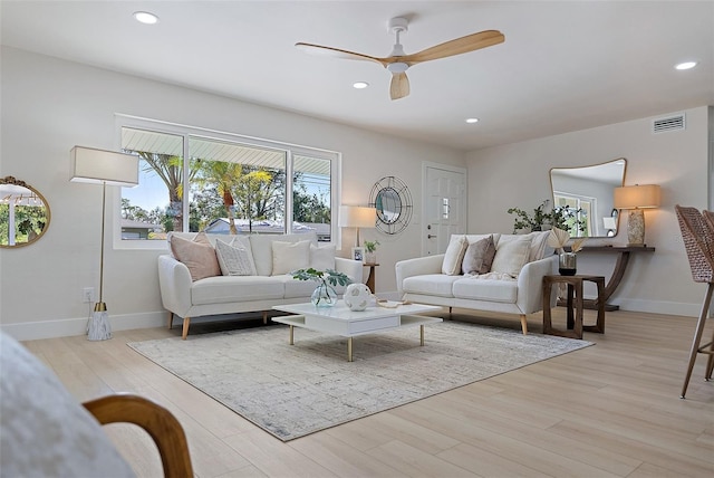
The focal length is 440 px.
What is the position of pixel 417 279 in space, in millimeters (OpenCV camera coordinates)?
(627, 420, 4535)

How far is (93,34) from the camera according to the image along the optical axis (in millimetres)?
3377

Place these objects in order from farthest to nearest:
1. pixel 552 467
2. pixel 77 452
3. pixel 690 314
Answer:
1. pixel 690 314
2. pixel 552 467
3. pixel 77 452

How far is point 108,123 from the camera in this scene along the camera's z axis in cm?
409

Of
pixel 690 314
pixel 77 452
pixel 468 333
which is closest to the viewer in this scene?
pixel 77 452

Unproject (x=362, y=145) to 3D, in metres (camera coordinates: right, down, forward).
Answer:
(0.07, -1.30, 6.12)

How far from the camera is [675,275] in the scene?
17.4 ft

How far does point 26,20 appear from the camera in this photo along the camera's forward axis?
3193mm

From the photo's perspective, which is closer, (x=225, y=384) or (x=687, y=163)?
(x=225, y=384)

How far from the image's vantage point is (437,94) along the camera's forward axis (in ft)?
15.5

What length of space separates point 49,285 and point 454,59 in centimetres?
398

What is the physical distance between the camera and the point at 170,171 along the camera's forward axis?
4.57 meters

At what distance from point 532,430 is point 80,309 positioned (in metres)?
3.79

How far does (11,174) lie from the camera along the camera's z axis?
3619 millimetres

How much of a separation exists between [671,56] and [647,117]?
2.05 m

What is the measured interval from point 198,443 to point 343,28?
288cm

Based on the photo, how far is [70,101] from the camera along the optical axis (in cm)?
390

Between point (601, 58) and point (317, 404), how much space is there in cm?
367

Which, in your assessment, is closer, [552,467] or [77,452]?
[77,452]

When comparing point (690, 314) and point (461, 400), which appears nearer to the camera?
point (461, 400)

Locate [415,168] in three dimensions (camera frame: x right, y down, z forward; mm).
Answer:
(900, -1088, 6758)

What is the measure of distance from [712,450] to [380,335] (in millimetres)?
2386

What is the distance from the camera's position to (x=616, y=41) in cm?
346
